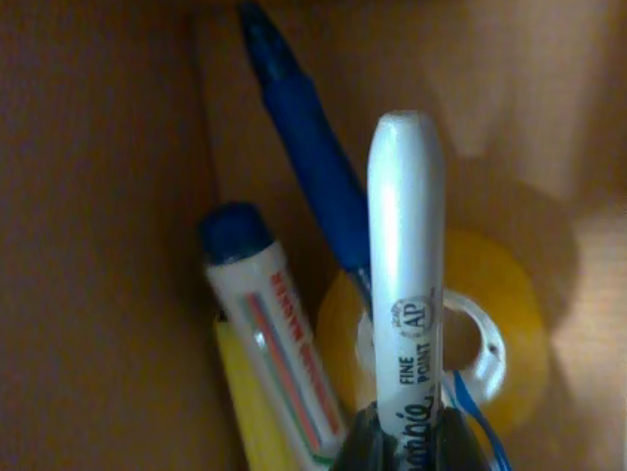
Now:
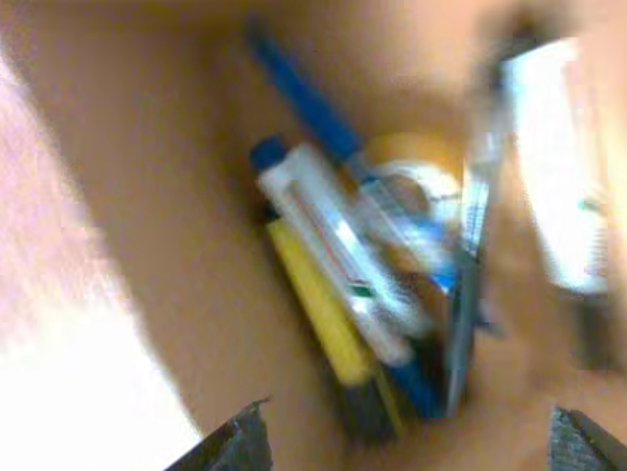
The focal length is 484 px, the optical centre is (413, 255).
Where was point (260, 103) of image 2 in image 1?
[246, 134]
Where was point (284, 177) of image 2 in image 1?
[241, 284]
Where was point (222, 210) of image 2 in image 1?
[129, 302]
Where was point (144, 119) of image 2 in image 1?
out of view
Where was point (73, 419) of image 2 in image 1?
out of view
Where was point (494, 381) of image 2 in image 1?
out of view
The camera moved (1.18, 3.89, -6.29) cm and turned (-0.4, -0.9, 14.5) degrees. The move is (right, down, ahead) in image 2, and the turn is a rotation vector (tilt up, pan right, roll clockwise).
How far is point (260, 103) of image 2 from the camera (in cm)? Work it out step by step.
Match in image 1: (246, 134)
Lens distortion: small
Without the rotation = (246, 134) rotated by (0.4, 0.9, -14.5) degrees = (229, 176)
Disparity in y = 176 - 103 = 73 px
Pixels from centre = 176 - 255 = -79 px
Depth = (focal length * move down - pixels from centre * move ahead) / disparity = (484 * 3.89 - (-79) * (-6.29)) / 73 = (1882.76 - 496.91) / 73 = 1385.85 / 73 = 19.0 cm
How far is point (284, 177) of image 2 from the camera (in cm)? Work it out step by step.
Match in image 1: (241, 284)
Lens distortion: small
Without the rotation = (241, 284) rotated by (0.4, 0.9, -14.5) degrees = (262, 321)
Disparity in y = 321 - 177 = 144 px
Pixels from centre = 321 - 255 = 66 px
Depth = (focal length * move down - pixels from centre * move ahead) / disparity = (484 * 3.89 - 66 * (-6.29)) / 144 = (1882.76 - (-415.14)) / 144 = 2297.9 / 144 = 16.0 cm
